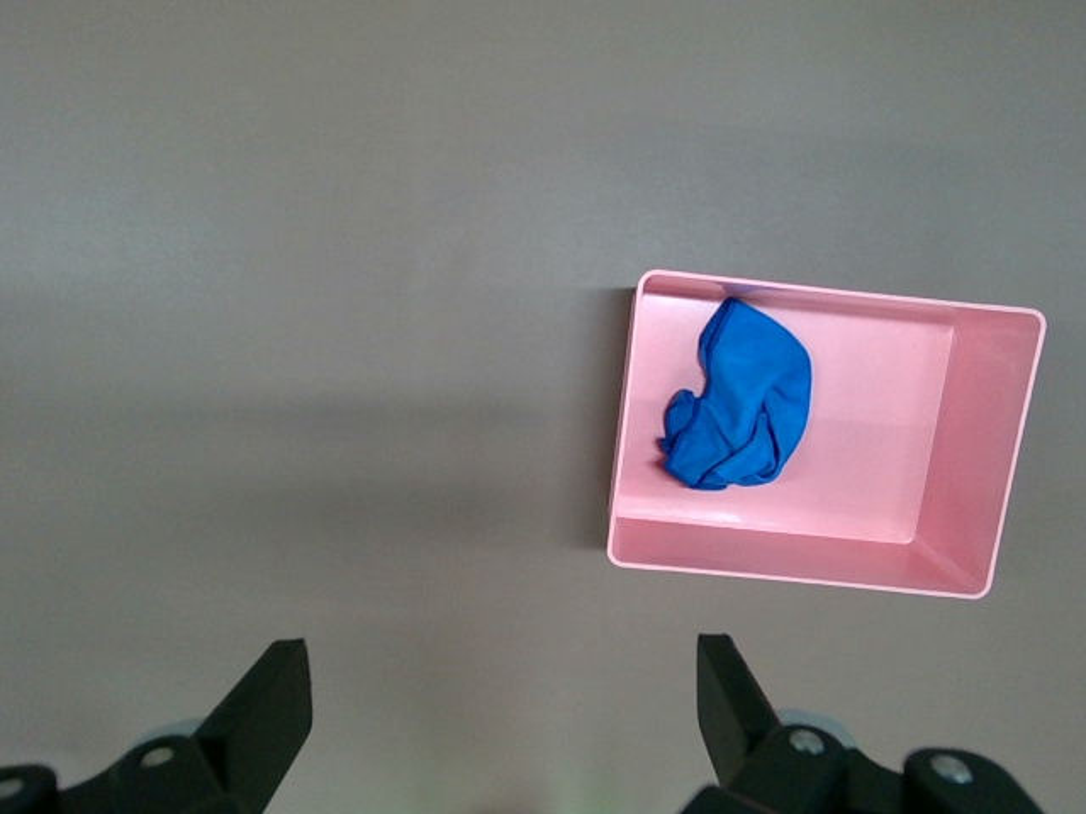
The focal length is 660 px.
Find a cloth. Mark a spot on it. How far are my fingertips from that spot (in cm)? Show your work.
Where the fingertips would meet: at (503, 648), depth ≈ 16.4 cm
Cloth: at (733, 433), depth ≈ 58.1 cm
Ahead = object depth - fingertip depth = 58.1 - 16.4 = 41.7 cm
Right of the fingertips ≈ 17.6 cm
Down from the fingertips ≈ -3.9 cm
Distance = √(ahead² + right² + down²) = √(41.7² + 17.6² + (-3.9)²) = 45.4 cm
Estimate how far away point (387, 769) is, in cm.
68.4
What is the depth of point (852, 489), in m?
0.633
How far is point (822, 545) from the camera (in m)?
0.620
